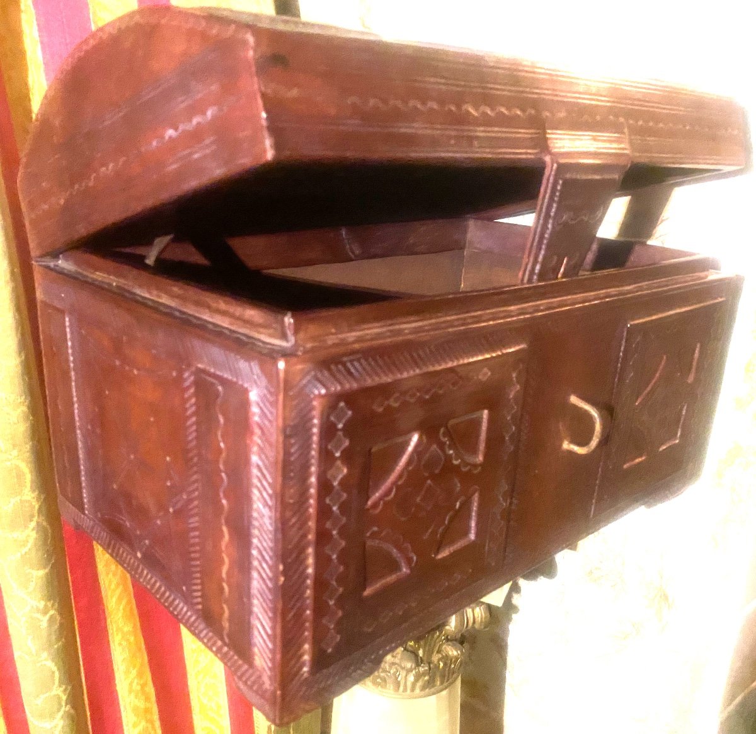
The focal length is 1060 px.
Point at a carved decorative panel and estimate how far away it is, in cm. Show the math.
Location: (172, 470)
Opposite edges: (91, 301), (272, 682)
Span in the image = √((272 − 91)² + (682 − 301)²) = 422 px
Real span ≈ 23.1 cm
Distance from the camera = focal length × real span ÷ span in the image = 1060 × 23.1 ÷ 422 = 58.0 cm
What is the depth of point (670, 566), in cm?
85.9
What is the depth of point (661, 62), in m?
0.75
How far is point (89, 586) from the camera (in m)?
0.81
